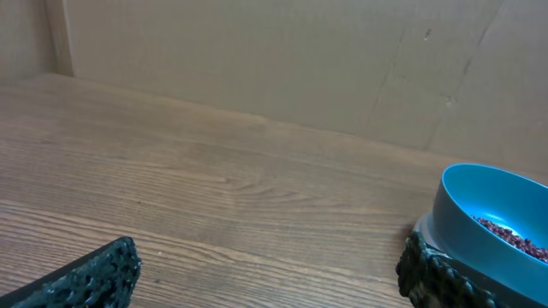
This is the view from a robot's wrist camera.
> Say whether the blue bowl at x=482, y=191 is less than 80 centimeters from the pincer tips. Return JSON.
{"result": true}
